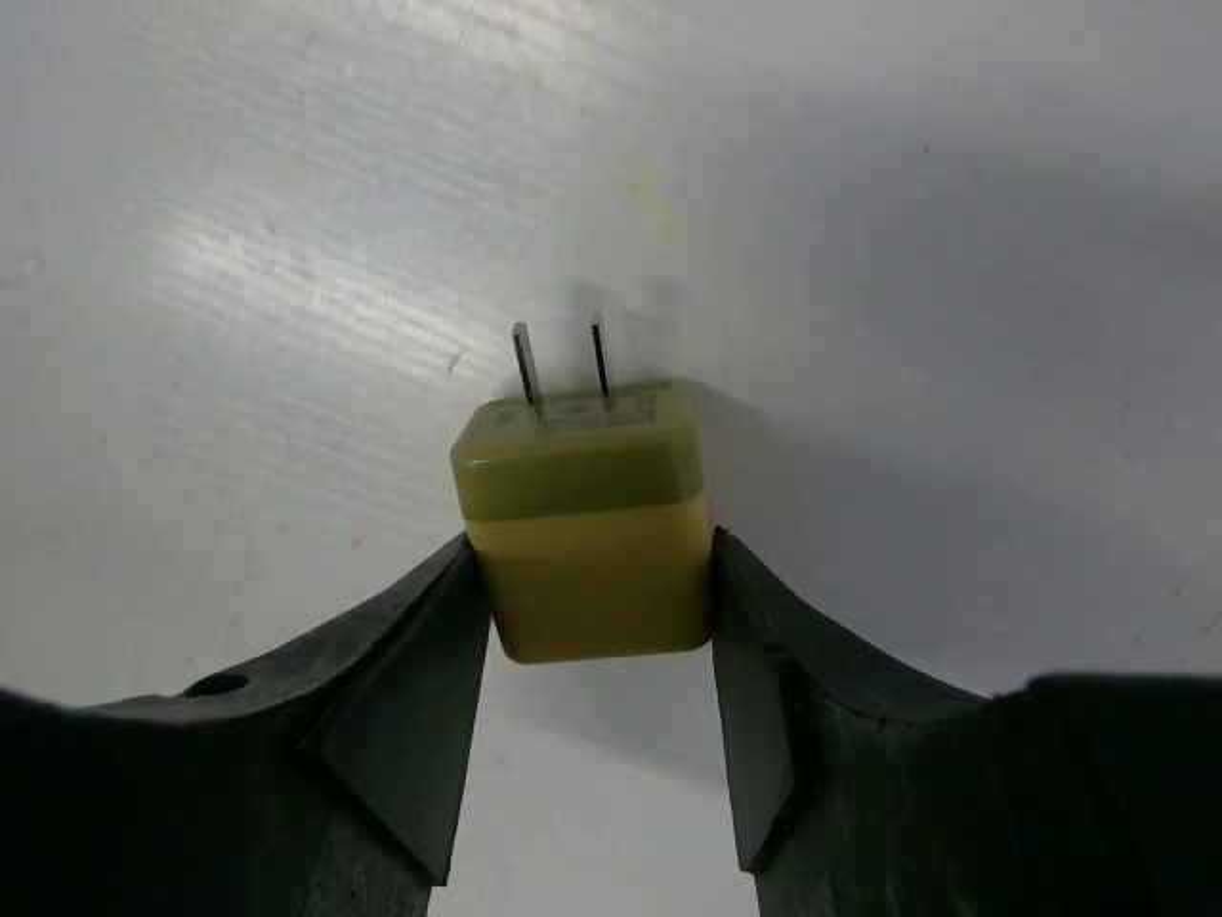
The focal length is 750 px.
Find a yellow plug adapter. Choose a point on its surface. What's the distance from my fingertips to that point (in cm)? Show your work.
Where the fingertips would meet: at (599, 548), depth ≈ 14.9 cm
Yellow plug adapter: at (579, 488), depth ≈ 12.0 cm
Ahead = object depth - fingertip depth = 12.0 - 14.9 = -2.9 cm
Right of the fingertips ≈ -0.2 cm
Down from the fingertips ≈ -1.3 cm
Straight-line distance = √(ahead² + right² + down²) = √((-2.9)² + (-0.2)² + (-1.3)²) = 3.2 cm
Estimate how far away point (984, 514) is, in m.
0.143
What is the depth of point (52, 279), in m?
0.142
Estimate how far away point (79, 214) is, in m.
0.136
